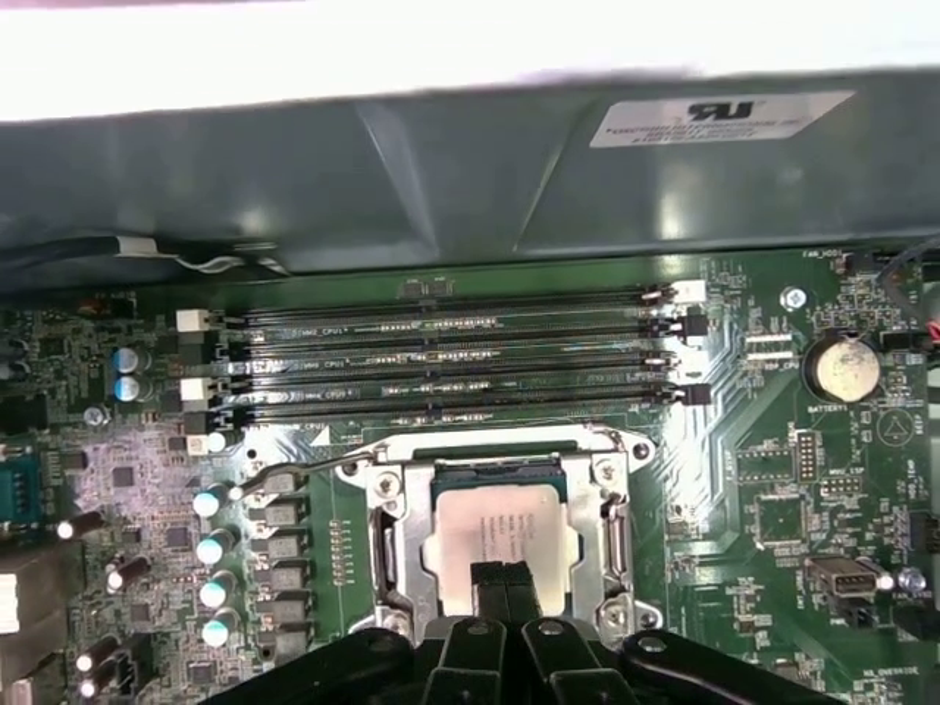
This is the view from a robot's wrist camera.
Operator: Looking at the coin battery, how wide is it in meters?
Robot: 0.024
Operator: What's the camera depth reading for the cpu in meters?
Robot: 0.181
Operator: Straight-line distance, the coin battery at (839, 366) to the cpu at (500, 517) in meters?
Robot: 0.117
